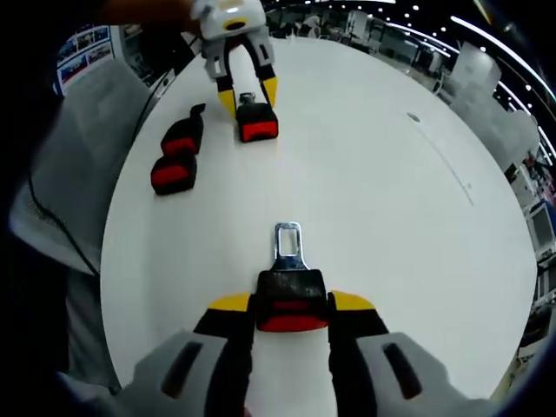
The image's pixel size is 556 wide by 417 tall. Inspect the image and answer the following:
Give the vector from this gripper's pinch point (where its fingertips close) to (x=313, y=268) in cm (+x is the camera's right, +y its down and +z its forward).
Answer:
(2.2, -1.5, 2.5)

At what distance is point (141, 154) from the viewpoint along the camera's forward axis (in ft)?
0.699

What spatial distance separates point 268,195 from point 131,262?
16.5 cm

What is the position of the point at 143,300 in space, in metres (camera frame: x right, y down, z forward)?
(-0.131, 0.082, 0.122)

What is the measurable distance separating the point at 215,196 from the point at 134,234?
105 mm

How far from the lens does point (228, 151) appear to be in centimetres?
21.4

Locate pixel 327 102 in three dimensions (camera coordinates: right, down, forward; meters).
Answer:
(0.085, -0.208, 0.297)

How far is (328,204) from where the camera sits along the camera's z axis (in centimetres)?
18.4

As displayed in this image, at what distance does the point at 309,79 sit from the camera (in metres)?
0.362

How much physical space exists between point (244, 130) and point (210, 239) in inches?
5.24

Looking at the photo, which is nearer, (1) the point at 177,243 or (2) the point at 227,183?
(1) the point at 177,243

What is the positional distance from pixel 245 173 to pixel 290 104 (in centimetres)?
17.7

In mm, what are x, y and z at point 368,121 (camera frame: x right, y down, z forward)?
(155, -166, 279)

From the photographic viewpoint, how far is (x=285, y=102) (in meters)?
0.285

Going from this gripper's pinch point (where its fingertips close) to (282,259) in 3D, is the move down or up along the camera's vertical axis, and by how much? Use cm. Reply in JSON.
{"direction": "up", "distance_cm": 2.4}

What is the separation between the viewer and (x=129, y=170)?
196 mm

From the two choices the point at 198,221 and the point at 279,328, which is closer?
the point at 279,328

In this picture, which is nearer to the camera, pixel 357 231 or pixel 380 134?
pixel 357 231

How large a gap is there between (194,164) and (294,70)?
16.57 inches

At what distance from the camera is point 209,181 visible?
19.0 cm

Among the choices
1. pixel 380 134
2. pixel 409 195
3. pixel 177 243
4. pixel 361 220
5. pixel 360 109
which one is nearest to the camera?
pixel 177 243

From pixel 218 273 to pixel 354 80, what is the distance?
57.4 cm

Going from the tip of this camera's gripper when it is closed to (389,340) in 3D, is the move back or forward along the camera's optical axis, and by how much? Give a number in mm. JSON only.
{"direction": "back", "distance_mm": 71}

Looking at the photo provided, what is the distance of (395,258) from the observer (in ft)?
0.517

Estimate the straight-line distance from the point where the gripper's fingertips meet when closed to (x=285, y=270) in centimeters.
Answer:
2.1

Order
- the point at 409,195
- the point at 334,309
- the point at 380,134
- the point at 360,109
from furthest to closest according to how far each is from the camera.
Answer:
the point at 360,109
the point at 380,134
the point at 409,195
the point at 334,309

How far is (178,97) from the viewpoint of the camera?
0.307 metres
